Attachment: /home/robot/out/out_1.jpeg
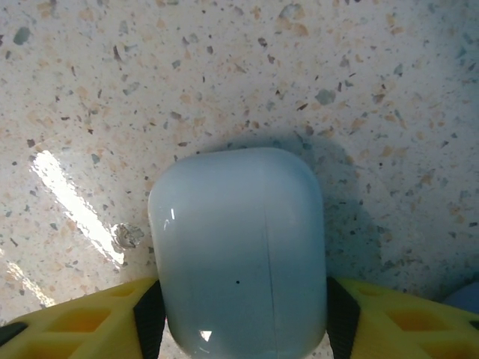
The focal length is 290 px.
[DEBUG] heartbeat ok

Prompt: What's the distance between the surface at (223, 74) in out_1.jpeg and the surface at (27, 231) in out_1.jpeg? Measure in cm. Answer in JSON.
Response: {"estimate_cm": 7.9}

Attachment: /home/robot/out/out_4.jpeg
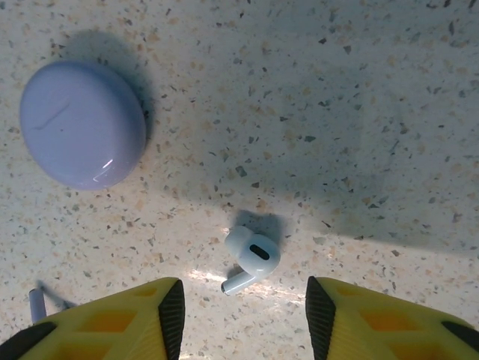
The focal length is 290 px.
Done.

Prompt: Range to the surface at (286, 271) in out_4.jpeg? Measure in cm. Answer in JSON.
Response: {"estimate_cm": 12.0}

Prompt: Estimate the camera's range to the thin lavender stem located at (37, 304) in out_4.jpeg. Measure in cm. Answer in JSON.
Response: {"estimate_cm": 15.1}

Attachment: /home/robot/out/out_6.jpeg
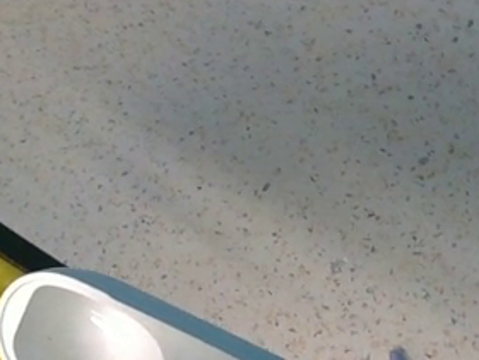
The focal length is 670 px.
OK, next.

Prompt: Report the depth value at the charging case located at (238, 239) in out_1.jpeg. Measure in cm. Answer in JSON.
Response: {"estimate_cm": 6.9}

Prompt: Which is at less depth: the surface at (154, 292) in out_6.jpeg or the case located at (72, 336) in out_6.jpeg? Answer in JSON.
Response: {"estimate": "case located at (72, 336) in out_6.jpeg"}

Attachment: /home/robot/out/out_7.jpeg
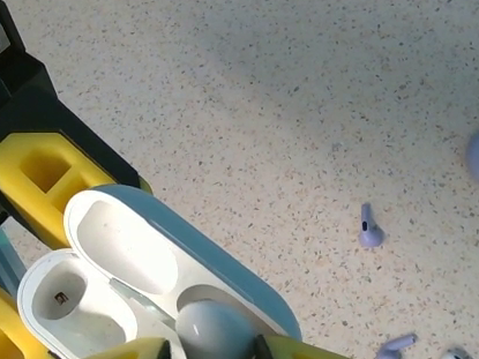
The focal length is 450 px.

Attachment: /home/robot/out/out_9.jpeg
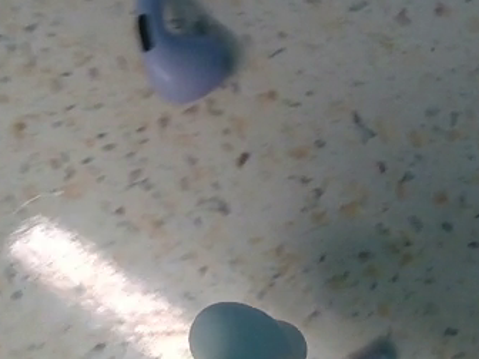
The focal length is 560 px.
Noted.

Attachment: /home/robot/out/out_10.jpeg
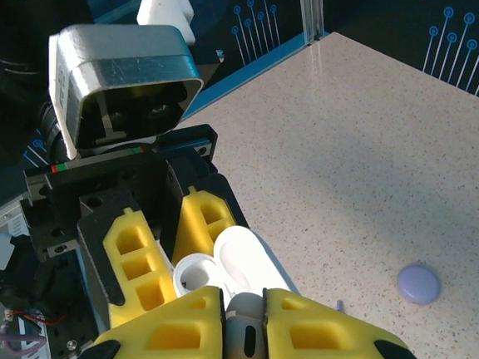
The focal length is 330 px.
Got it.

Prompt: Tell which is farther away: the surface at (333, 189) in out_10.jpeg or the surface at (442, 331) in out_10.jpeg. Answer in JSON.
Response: {"estimate": "surface at (333, 189) in out_10.jpeg"}

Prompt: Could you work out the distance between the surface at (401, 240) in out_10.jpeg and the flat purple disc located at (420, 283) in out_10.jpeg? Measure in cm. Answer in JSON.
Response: {"estimate_cm": 7.2}

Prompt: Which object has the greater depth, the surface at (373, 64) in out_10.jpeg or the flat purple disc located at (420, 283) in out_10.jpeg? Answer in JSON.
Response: {"estimate": "surface at (373, 64) in out_10.jpeg"}

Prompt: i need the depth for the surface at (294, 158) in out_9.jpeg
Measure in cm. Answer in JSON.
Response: {"estimate_cm": 12.0}

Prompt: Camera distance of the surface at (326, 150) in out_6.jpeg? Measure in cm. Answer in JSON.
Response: {"estimate_cm": 38.7}

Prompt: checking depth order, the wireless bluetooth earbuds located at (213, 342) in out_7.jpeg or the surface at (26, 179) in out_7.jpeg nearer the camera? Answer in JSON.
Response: {"estimate": "wireless bluetooth earbuds located at (213, 342) in out_7.jpeg"}

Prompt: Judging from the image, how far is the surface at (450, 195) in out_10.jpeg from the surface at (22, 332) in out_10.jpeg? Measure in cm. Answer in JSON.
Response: {"estimate_cm": 70.4}

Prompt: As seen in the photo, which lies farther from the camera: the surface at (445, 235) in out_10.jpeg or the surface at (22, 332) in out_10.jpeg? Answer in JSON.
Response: {"estimate": "surface at (22, 332) in out_10.jpeg"}

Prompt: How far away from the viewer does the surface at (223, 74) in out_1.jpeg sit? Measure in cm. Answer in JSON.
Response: {"estimate_cm": 8.0}

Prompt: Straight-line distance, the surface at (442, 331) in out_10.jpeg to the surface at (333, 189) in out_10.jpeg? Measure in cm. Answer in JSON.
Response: {"estimate_cm": 24.5}

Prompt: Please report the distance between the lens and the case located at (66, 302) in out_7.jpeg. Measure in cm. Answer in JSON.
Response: {"estimate_cm": 10.3}

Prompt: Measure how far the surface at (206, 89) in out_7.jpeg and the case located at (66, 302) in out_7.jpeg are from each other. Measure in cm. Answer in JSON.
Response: {"estimate_cm": 33.9}

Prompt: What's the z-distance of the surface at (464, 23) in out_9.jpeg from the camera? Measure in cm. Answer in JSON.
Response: {"estimate_cm": 10.9}

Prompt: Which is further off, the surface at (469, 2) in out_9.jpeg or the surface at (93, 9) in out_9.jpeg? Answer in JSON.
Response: {"estimate": "surface at (93, 9) in out_9.jpeg"}

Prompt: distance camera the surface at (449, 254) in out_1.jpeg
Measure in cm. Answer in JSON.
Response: {"estimate_cm": 8.8}

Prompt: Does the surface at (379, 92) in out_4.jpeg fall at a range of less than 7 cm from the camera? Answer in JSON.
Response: {"estimate": false}

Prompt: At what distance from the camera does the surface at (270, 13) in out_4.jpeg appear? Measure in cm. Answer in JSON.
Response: {"estimate_cm": 9.8}

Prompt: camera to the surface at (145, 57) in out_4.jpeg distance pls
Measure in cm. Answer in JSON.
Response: {"estimate_cm": 11.2}

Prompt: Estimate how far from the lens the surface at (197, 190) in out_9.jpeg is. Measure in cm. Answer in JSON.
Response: {"estimate_cm": 12.6}

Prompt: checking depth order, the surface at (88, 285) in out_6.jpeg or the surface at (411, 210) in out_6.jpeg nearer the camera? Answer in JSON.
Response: {"estimate": "surface at (88, 285) in out_6.jpeg"}

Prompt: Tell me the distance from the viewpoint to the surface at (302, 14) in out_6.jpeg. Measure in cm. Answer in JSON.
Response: {"estimate_cm": 43.3}

